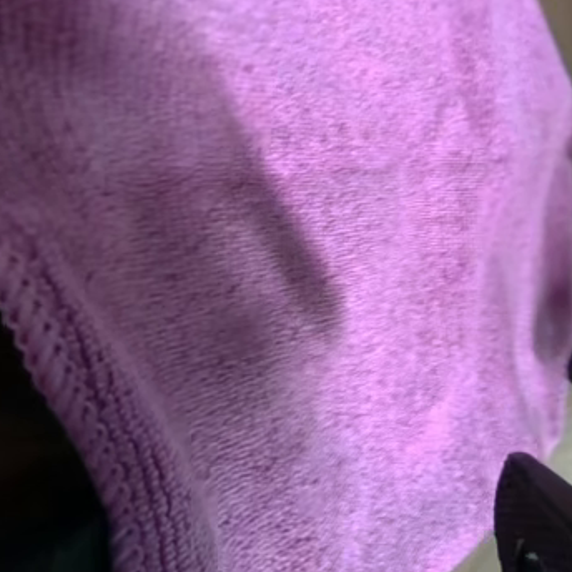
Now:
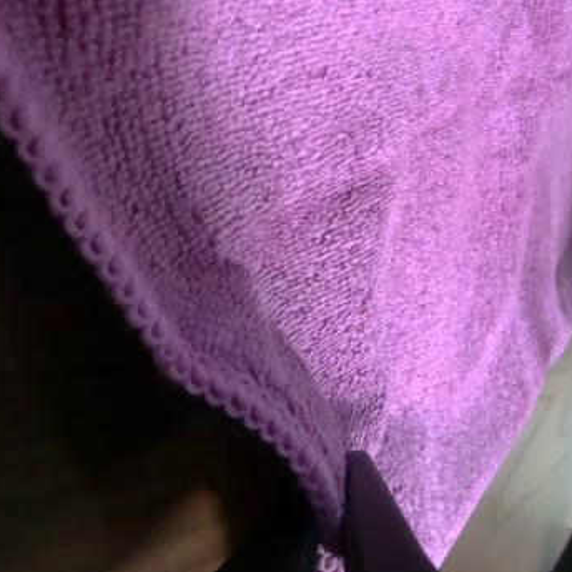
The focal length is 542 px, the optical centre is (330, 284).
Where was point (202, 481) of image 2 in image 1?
moved
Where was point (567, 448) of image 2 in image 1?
out of view
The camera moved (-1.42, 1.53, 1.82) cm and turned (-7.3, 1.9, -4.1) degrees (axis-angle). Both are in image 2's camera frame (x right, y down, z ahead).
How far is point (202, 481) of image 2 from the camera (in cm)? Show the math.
Match in image 1: it moved, so can't triangulate
Depth ≈ 9.6 cm
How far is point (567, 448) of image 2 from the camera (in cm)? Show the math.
Match in image 1: out of view, so can't triangulate
Depth ≈ 43.2 cm
